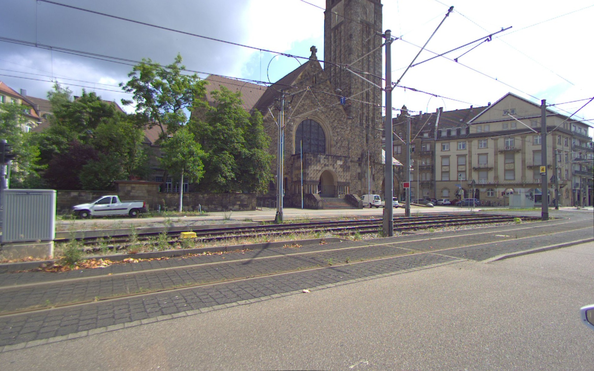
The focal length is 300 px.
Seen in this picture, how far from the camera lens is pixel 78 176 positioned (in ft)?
83.0

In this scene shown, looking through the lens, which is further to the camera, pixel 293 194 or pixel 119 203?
pixel 293 194

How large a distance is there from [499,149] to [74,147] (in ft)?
253

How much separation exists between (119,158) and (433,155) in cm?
6972

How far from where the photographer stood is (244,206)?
3087 centimetres

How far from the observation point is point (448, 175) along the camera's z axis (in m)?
73.9

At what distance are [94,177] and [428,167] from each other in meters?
70.4

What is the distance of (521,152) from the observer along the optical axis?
6632 cm

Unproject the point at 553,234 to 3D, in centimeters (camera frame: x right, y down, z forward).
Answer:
(880, 156, 1055)

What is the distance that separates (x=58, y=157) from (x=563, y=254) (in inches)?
1311

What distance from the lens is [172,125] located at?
91.9 ft

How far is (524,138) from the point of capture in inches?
2601

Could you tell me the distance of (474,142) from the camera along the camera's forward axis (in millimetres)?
71242

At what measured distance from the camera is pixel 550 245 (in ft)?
28.3

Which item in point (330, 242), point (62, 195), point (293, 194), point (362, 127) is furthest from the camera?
point (362, 127)

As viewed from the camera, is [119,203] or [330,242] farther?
[119,203]

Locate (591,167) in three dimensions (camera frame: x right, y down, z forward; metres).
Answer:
(75.98, -5.07, 79.32)

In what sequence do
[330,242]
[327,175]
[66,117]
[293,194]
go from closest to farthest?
[330,242]
[66,117]
[293,194]
[327,175]

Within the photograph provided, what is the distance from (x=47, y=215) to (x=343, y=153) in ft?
140

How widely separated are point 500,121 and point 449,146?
11234 mm

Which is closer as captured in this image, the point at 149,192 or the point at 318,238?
the point at 318,238

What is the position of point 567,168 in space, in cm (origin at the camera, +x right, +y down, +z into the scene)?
(5987, -416, 6796)

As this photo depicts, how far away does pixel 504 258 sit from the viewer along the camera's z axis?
6662mm
